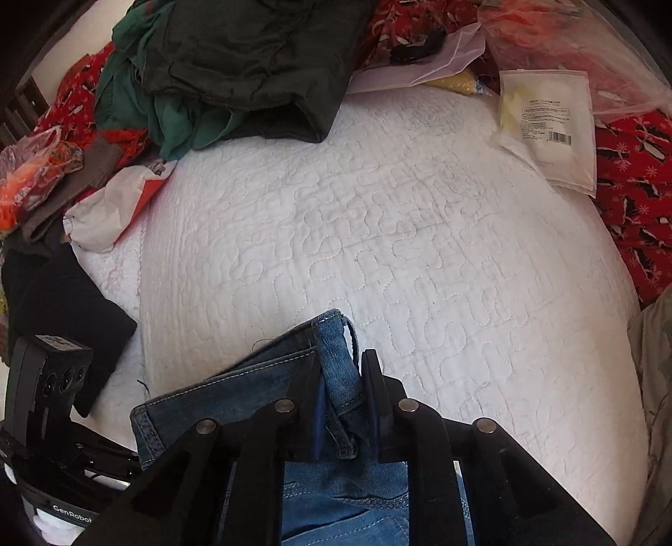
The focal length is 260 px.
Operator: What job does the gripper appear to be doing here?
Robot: Handling or folding a denim garment
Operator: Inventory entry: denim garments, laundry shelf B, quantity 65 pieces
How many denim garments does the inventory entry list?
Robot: 65 pieces
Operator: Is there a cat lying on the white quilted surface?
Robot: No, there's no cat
Operator: Which is closer to the camera if you compare the point at 339,131 and the white quilt at 378,235? Format: JSON
Robot: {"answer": "white quilt at 378,235"}
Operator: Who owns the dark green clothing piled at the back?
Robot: I can't tell from the photo who owns it.
